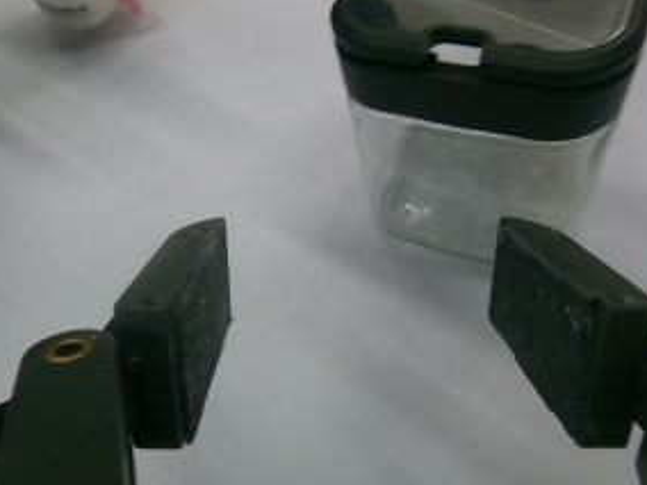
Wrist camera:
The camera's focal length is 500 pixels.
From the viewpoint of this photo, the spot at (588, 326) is 73 millimeters away.
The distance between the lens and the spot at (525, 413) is 146 millimeters.
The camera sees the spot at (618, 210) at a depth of 174 millimeters.
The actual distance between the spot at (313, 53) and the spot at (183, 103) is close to 75 millimeters.
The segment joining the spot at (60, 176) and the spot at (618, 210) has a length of 253 millimeters.
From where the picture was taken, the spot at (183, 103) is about 264 millimeters away.
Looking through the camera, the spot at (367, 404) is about 157 millimeters away.
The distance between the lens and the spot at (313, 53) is 263 millimeters.
